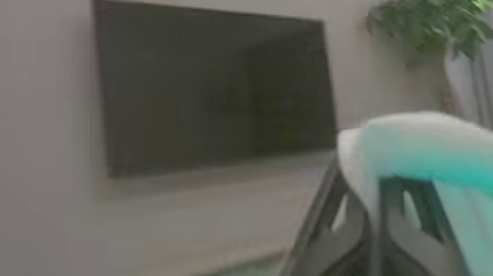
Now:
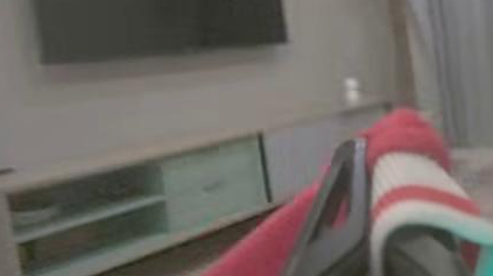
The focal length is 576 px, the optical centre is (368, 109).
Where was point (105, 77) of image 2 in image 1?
[165, 189]
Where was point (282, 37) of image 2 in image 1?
[335, 143]
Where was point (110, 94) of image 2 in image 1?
[169, 206]
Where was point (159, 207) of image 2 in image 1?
out of view
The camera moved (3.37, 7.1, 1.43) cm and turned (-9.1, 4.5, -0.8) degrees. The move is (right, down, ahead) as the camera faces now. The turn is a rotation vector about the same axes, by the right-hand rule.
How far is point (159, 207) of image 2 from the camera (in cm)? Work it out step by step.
In image 1: out of view, so can't triangulate
Estimated depth ≈ 217.3 cm
